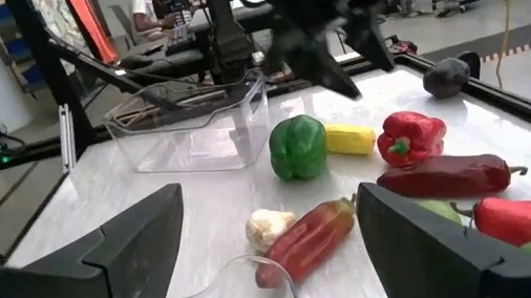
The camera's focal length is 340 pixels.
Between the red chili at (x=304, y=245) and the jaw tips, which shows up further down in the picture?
the red chili at (x=304, y=245)

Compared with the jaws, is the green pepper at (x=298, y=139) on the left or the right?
right

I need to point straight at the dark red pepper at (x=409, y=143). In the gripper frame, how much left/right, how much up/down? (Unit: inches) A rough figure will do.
right by 8 in; down by 3 in

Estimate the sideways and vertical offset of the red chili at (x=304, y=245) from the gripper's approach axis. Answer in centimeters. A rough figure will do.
right by 5 cm; down by 14 cm

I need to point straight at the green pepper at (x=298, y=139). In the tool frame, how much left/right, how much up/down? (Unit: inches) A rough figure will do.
right by 3 in; down by 4 in

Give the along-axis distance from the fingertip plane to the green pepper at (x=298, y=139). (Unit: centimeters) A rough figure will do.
32 cm

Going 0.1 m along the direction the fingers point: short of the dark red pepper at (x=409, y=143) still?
yes

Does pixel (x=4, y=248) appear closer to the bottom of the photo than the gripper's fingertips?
yes

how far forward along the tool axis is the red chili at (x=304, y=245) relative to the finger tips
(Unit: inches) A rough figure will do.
7 in

